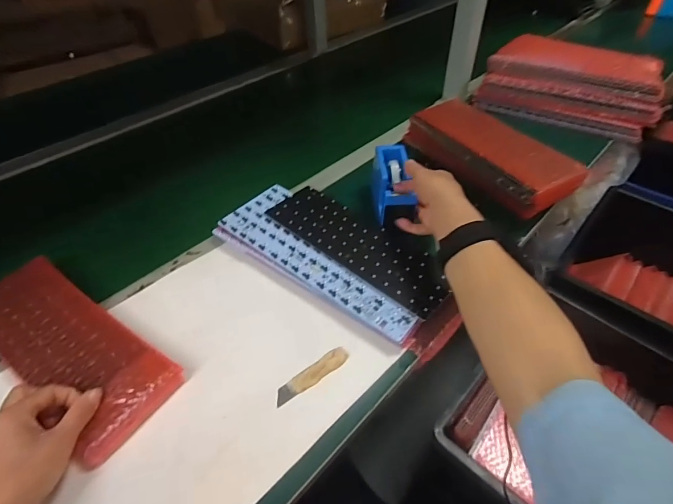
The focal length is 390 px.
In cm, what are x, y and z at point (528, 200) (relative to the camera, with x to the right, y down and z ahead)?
(26.8, -7.2, 54.7)

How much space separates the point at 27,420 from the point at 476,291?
412 mm

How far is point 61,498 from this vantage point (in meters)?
0.34

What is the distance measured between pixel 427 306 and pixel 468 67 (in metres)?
0.62

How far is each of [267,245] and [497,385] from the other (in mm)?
330

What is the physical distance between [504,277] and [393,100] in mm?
781

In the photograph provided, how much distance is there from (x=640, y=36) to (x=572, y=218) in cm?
72.7

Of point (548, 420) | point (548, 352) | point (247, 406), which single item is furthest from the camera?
point (247, 406)

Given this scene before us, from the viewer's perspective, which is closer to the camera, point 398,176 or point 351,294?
point 351,294

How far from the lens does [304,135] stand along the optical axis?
1.03m

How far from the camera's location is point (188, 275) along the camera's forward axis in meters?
0.51

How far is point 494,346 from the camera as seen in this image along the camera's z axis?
0.34 m

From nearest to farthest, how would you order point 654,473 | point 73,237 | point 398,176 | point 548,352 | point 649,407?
point 654,473, point 548,352, point 398,176, point 73,237, point 649,407

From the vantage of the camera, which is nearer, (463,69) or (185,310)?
(185,310)

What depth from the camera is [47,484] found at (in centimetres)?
32.9

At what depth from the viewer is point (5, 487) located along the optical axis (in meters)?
0.30

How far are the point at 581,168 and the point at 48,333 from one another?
2.343 feet

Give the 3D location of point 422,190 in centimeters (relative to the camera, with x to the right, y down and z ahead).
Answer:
(10.2, -7.3, 46.4)

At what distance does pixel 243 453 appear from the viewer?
43.0 centimetres

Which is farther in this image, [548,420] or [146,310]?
[146,310]

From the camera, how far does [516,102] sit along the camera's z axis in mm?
826

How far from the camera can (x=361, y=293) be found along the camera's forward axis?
1.552 feet

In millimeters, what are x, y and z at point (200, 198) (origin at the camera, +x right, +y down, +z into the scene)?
(-300, -117, 861)
